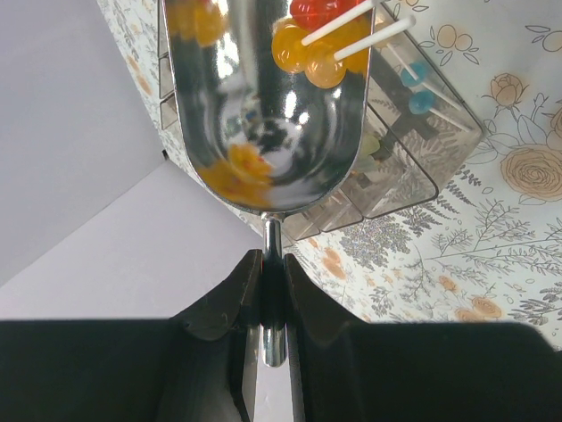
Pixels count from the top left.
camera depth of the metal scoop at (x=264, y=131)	12.3 centimeters
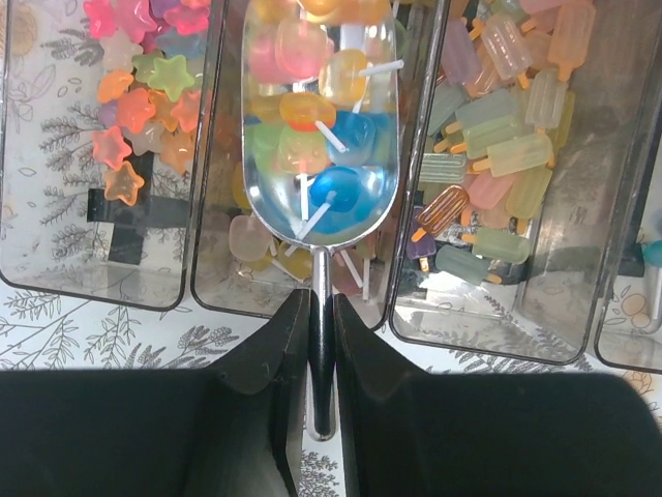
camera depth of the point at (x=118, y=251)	21.9 centimeters
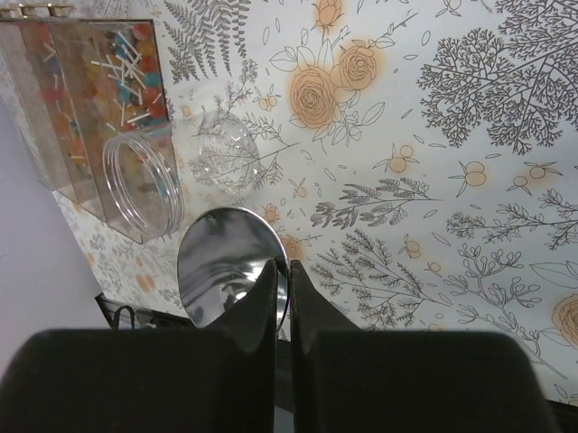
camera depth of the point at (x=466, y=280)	23.5 centimeters
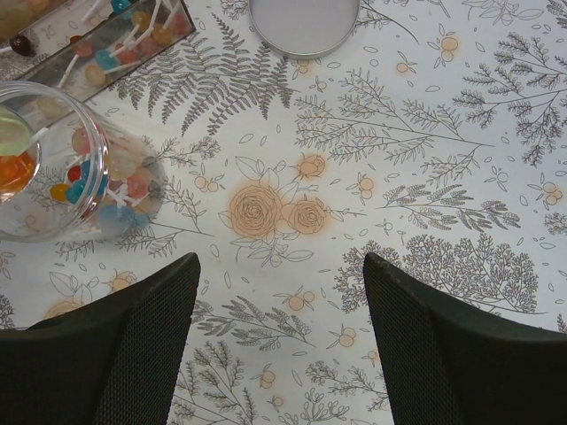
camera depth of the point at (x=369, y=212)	26.9 centimeters
